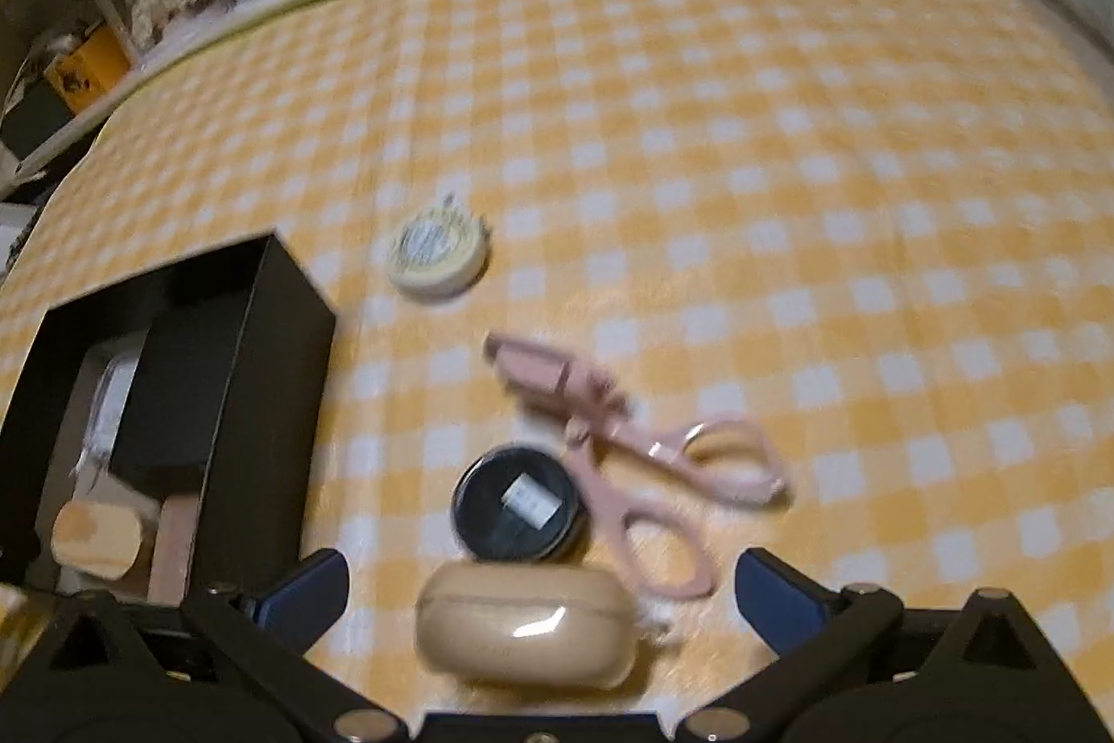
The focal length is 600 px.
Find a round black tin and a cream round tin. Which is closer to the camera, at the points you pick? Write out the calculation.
Round black tin: at (519, 502), depth: about 21.7 cm
Cream round tin: at (438, 245), depth: about 28.7 cm
Depths: 21.7 < 28.7
Closer to the camera: round black tin
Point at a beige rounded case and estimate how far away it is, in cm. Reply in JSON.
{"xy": [526, 623], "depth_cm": 16.3}
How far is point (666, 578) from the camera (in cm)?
20.6
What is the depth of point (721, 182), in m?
0.277
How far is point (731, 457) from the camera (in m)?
0.220
